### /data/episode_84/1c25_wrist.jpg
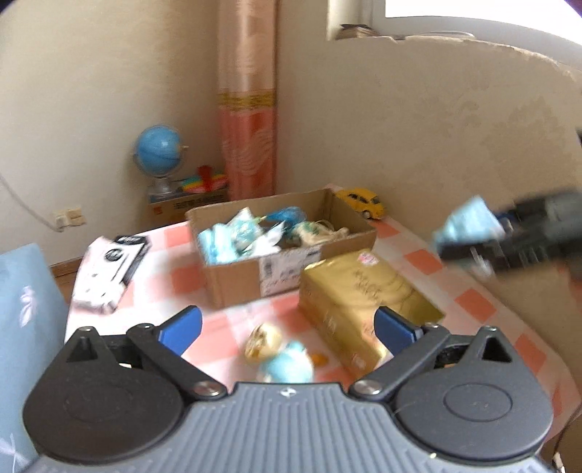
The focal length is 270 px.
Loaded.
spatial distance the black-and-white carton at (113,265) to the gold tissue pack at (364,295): 340 millimeters
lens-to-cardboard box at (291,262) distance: 308 millimeters
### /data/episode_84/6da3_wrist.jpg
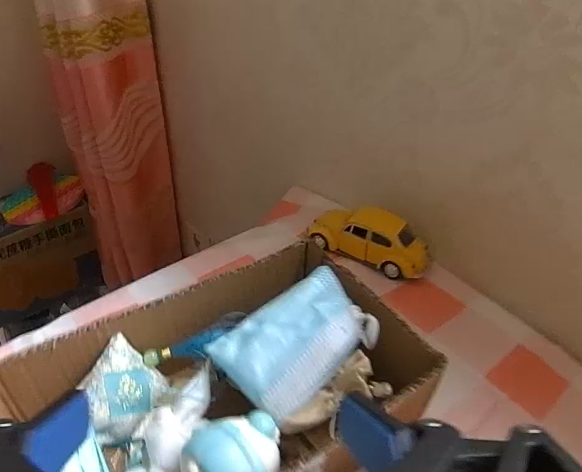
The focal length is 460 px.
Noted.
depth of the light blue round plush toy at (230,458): 191 millimeters
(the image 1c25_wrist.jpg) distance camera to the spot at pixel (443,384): 54 millimeters
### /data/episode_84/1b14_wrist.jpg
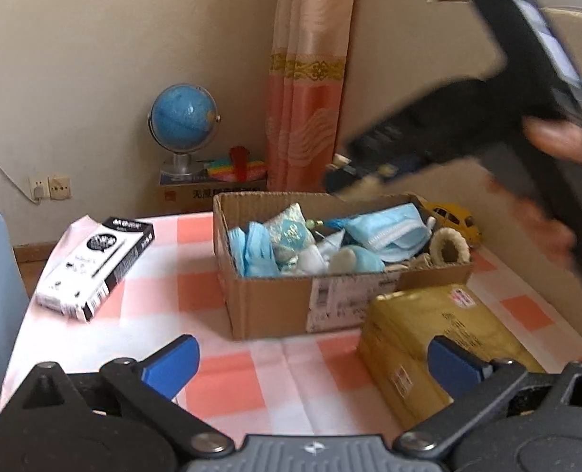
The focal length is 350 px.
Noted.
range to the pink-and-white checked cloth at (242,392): 239 millimeters
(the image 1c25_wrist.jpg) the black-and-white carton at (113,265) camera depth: 337 millimeters
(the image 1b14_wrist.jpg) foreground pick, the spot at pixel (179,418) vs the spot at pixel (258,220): the spot at pixel (179,418)
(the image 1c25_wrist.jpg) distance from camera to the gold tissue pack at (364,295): 251 millimeters
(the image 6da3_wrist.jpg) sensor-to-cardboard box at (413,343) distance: 257 millimeters
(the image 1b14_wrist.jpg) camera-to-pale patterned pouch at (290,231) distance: 355 millimeters
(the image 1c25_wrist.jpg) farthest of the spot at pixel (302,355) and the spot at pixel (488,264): the spot at pixel (302,355)
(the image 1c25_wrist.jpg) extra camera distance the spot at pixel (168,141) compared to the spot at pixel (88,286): 619 millimeters
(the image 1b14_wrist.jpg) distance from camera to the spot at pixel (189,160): 1106 millimeters
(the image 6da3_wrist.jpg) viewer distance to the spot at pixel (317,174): 528 millimeters
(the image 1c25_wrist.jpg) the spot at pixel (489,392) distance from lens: 46 millimeters
